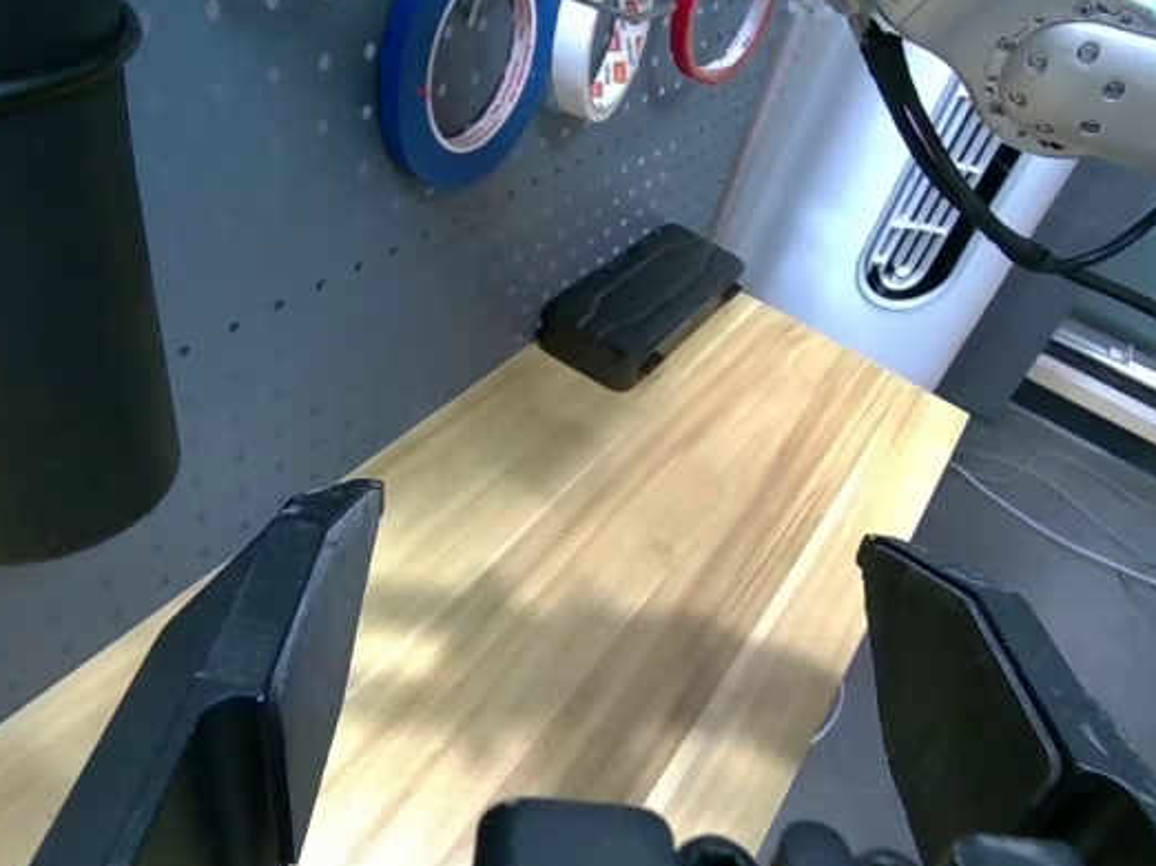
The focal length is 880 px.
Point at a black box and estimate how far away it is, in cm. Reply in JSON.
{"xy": [641, 302], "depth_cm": 63.4}
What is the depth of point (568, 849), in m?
0.061
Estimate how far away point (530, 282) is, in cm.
55.4
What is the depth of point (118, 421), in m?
0.175
